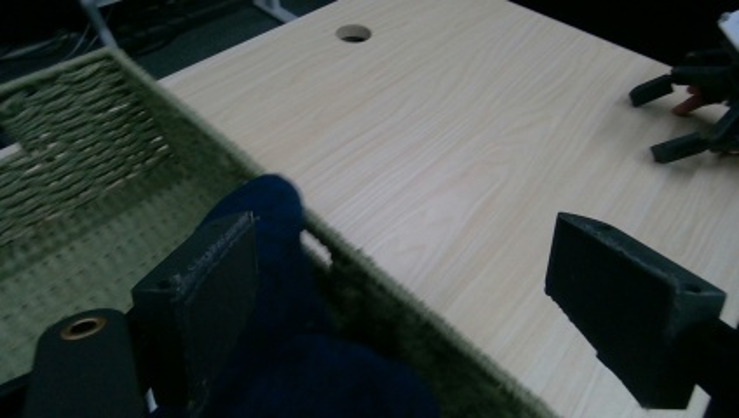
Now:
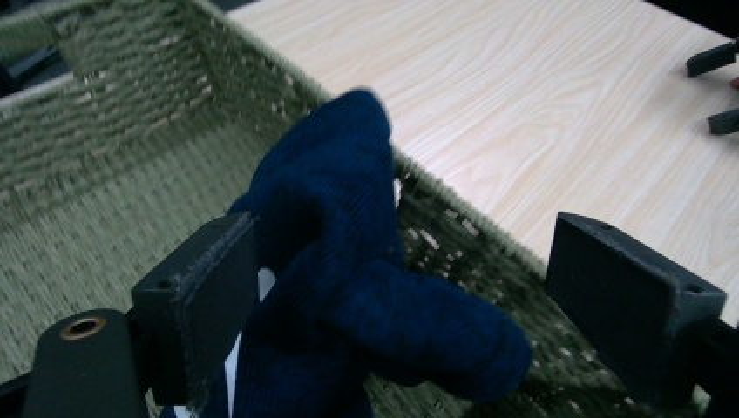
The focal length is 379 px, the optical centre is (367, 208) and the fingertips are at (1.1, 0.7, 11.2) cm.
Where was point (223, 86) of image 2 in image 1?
[176, 146]
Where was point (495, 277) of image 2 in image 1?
[419, 340]
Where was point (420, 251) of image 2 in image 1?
[359, 310]
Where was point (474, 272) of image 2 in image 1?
[403, 333]
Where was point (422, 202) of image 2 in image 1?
[348, 269]
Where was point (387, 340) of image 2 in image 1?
out of view
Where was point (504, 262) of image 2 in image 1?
[420, 330]
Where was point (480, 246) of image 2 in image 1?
[401, 313]
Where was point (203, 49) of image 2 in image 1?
[152, 114]
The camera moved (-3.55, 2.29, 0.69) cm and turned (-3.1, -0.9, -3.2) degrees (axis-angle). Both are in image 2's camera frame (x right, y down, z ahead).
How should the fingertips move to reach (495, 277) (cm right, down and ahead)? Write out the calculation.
In image 1: (419, 340)
Lens distortion: small
Corrected for the turn = (419, 340) rotated by (3.1, 0.9, 3.2) degrees = (417, 320)
Disparity in x = 417 − 495 = -78 px
Pixels from centre = 417 − 367 = 50 px
Depth = (focal length × move right − pixels from centre × move ahead) ÷ disparity = (379 × (-3.55) − 50 × 0.69) ÷ (-78) = (-1345.45 − 34.5) ÷ (-78) = -1379.95 ÷ (-78) = 17.7 cm
Right of the camera = (x − centre x) × depth ÷ focal length = (495 − 367) × 17.7 ÷ 379 = 6.0 cm
Down from the camera = (y − centre y) × depth ÷ focal length = (277 − 208) × 17.7 ÷ 379 = 3.2 cm
From the fingertips = (right, down, depth) − fingertips = (6.0, 3.2, 17.7) − (1.1, 0.7, 11.2) = (4.9, 2.5, 6.5) cm
Would closing now pinch that exact spot? no
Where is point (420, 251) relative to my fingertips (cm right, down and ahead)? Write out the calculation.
In image 1: (359, 310)
Lens distortion: small
Corrected for the turn = (359, 310) rotated by (3.1, 0.9, 3.2) degrees = (360, 288)
Disparity in x = 360 − 420 = -60 px
Pixels from centre = 360 − 367 = -7 px
Depth = (focal length × move right − pixels from centre × move ahead) ÷ disparity = (379 × (-3.55) − (-7) × 0.69) ÷ (-60) = (-1345.45 − (-4.83)) ÷ (-60) = -1340.62 ÷ (-60) = 22.3 cm
Right of the camera = (x − centre x) × depth ÷ focal length = (420 − 367) × 22.3 ÷ 379 = 3.1 cm
Down from the camera = (y − centre y) × depth ÷ focal length = (251 − 208) × 22.3 ÷ 379 = 2.5 cm
From the fingertips = (right, down, depth) − fingertips = (3.1, 2.5, 22.3) − (1.1, 0.7, 11.2) = (2.0, 1.8, 11.1) cm
Would closing now pinch that exact spot? no
